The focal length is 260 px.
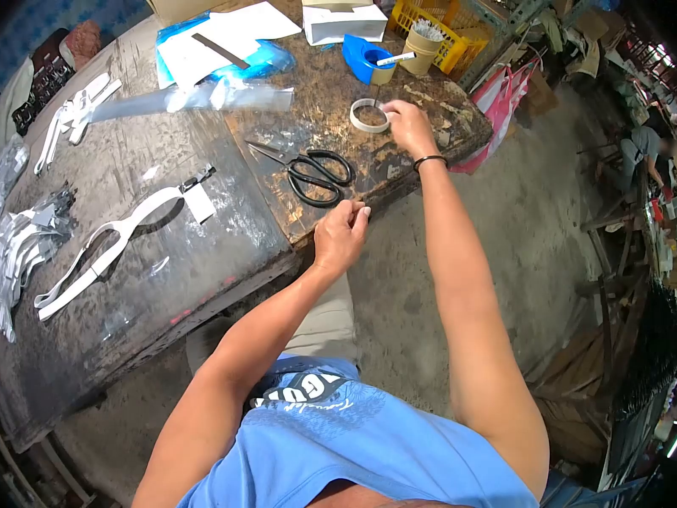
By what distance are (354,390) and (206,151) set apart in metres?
0.506

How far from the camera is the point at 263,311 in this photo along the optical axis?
1.103 feet

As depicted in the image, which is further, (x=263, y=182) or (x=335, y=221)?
(x=263, y=182)

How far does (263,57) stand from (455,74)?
63.7 centimetres

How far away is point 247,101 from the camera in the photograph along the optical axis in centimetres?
47.8

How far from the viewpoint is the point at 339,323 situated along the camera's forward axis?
54.8 cm

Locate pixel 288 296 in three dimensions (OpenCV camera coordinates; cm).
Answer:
(-6.9, 5.8, 35.0)

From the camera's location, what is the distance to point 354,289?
3.985 feet

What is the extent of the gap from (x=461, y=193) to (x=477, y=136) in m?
0.972

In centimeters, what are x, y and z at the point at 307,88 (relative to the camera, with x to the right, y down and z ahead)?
(-6.7, -37.3, 49.7)

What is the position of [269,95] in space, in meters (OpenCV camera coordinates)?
(-0.150, -0.355, 0.486)

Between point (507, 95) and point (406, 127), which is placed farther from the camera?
point (507, 95)

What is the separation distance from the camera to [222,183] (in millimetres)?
446

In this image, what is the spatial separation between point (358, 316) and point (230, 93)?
41.17 inches

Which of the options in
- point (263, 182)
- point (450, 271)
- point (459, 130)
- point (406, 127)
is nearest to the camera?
point (450, 271)

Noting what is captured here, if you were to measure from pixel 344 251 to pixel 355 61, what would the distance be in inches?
17.69

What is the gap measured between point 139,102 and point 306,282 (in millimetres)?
661

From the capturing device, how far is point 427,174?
0.360 meters

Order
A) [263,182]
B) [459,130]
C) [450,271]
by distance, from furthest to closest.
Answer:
[459,130] → [263,182] → [450,271]

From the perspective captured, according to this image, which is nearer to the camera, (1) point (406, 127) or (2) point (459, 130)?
(1) point (406, 127)

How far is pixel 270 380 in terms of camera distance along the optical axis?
34.1 centimetres

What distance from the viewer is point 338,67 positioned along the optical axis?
0.516 meters

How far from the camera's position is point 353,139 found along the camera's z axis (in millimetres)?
488
